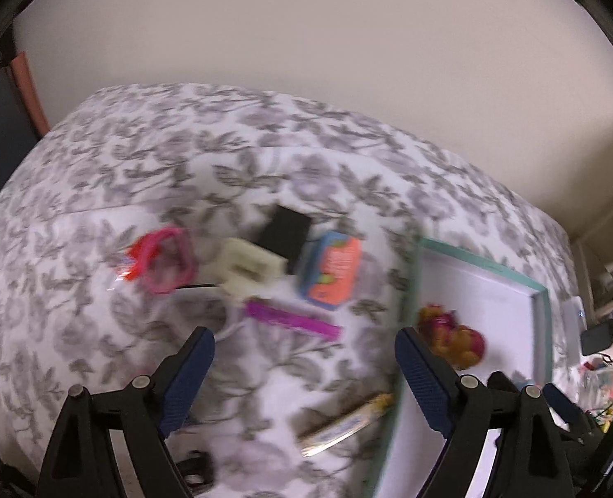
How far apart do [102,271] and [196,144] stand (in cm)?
20.9

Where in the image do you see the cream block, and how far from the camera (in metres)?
(251, 267), 0.207 metres

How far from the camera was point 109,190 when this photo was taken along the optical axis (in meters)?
0.261

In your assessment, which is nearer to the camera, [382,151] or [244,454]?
[244,454]

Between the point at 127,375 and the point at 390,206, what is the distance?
1.078 ft

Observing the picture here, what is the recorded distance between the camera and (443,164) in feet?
1.138

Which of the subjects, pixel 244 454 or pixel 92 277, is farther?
pixel 92 277

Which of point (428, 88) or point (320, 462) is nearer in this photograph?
point (320, 462)

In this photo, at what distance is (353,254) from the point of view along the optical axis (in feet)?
0.746

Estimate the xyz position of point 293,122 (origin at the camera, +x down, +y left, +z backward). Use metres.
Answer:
(-0.190, 0.020, -0.348)

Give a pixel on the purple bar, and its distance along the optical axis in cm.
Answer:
(292, 321), 19.7 cm

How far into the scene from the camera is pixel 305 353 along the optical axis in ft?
0.654

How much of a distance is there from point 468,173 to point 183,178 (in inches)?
16.89

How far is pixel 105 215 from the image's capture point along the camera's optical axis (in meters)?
0.234

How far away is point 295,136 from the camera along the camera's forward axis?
33.2 cm

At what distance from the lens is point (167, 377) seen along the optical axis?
0.070m

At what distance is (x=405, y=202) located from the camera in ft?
0.960

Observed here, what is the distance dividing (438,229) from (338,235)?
138mm

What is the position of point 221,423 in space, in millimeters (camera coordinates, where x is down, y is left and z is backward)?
(140, 69, -161)
